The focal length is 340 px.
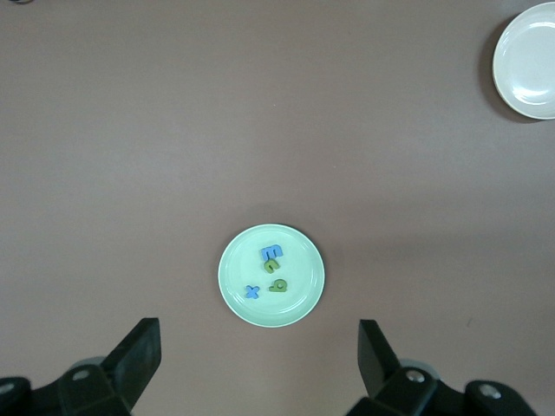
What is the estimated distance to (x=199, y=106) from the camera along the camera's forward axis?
626 millimetres

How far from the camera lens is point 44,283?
2.173 feet

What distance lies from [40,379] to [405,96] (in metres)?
0.915

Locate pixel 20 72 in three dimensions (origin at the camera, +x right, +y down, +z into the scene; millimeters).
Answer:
(-485, -260, 623)

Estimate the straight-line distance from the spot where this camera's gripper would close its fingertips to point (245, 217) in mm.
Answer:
488

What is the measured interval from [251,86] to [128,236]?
372 millimetres

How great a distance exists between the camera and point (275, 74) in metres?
0.620

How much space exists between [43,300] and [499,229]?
90.7 cm

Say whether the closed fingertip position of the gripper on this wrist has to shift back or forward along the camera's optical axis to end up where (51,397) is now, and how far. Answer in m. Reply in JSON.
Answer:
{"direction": "back", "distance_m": 0.064}

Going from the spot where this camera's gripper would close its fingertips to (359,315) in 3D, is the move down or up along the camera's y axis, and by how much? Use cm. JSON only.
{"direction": "down", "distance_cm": 14.2}

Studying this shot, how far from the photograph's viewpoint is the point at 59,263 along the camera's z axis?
0.658m

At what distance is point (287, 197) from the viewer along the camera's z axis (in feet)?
2.106

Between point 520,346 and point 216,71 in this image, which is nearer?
point 216,71

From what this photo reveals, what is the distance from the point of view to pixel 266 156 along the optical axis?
2.083 ft

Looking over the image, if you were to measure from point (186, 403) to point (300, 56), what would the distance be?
2.367ft

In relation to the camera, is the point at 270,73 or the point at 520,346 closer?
the point at 270,73

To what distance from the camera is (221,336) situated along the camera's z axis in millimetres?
670

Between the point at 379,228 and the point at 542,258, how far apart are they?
0.326 metres

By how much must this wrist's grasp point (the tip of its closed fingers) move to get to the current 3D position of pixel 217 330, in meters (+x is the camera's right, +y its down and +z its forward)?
(-0.115, 0.175, 0.505)

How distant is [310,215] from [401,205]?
177mm

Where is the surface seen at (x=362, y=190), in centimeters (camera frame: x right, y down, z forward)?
(15.7, -4.1, 63.9)

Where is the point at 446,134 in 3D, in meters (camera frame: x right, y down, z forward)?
(0.312, -0.145, 0.628)

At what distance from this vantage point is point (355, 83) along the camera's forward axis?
620 mm

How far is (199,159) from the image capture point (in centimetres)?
63.6
